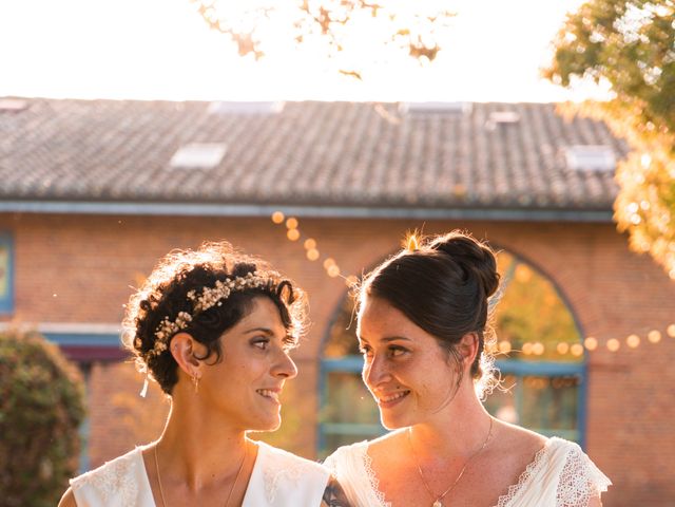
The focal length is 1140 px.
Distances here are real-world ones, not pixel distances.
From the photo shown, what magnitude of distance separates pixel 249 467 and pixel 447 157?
12.8 meters

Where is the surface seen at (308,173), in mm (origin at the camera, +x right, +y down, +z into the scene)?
(-377, -1034, 14828)

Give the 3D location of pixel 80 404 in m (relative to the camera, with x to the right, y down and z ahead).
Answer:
(-2.27, 1.33, 10.08)

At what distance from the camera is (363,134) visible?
1688cm

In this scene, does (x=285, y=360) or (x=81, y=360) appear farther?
(x=81, y=360)

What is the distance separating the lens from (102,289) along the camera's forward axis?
15.0 m

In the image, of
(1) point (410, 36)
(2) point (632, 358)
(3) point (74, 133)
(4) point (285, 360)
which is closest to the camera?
(4) point (285, 360)

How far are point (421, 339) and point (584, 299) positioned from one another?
11.6 metres

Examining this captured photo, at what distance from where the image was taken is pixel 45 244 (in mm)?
15070

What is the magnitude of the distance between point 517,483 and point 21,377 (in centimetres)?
706

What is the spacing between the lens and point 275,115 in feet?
58.8

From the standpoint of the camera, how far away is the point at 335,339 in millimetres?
14656

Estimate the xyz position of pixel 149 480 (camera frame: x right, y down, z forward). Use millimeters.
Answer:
(-532, 639, 3225)

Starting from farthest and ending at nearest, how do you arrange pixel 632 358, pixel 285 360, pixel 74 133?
pixel 74 133 → pixel 632 358 → pixel 285 360

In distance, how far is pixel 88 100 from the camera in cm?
1955

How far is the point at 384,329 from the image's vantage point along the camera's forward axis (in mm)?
3227

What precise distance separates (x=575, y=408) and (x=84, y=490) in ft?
39.3

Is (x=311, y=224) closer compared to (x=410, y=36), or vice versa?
(x=410, y=36)

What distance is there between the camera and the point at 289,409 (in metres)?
12.8

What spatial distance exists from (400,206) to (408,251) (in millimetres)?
10761

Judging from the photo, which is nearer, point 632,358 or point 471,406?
point 471,406

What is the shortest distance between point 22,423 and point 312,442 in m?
5.31

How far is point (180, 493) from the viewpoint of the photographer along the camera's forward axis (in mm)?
3170
